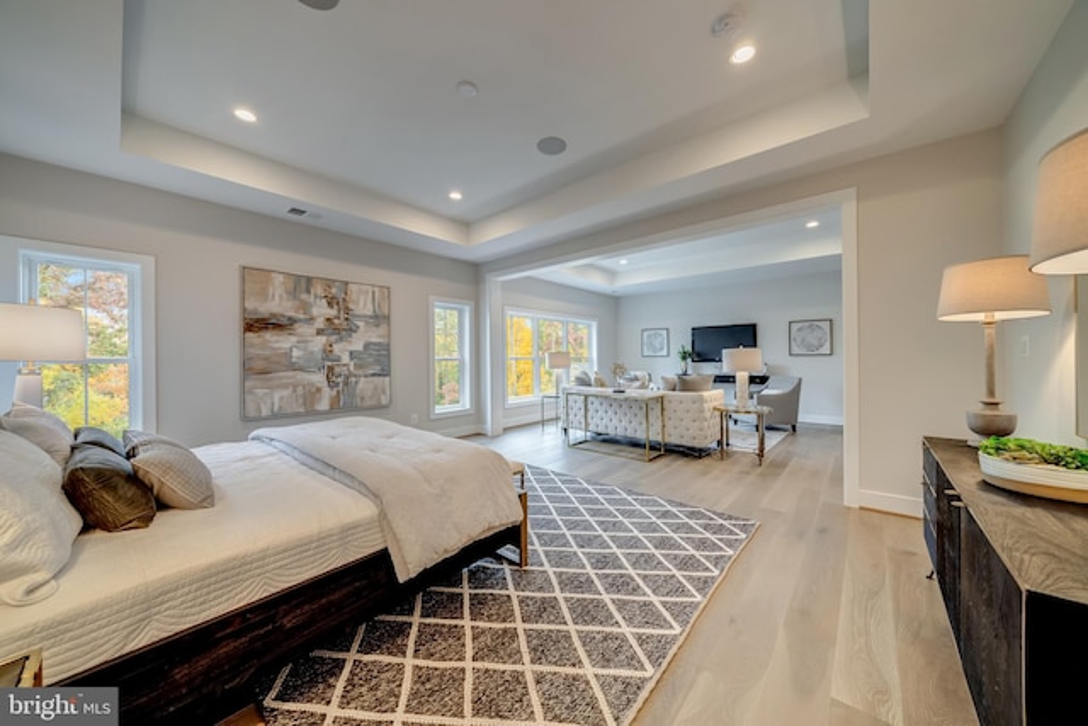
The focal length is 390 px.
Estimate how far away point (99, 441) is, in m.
1.849
